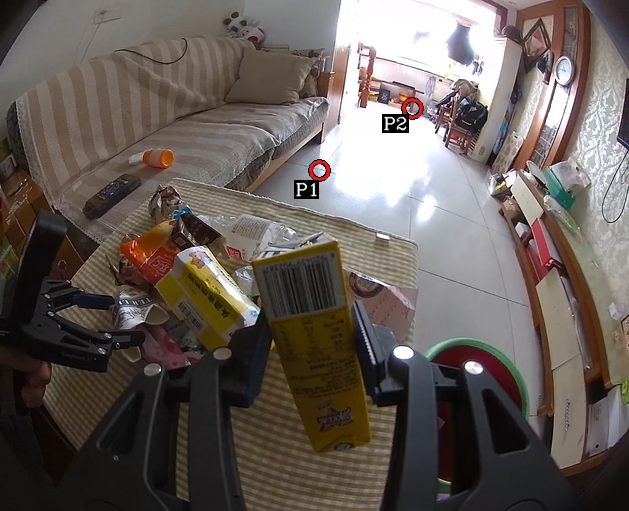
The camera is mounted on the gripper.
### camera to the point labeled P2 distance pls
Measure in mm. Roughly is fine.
3527 millimetres.

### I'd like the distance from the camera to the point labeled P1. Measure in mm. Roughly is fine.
1502 millimetres.

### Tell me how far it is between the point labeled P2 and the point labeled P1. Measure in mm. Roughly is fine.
3309 millimetres.

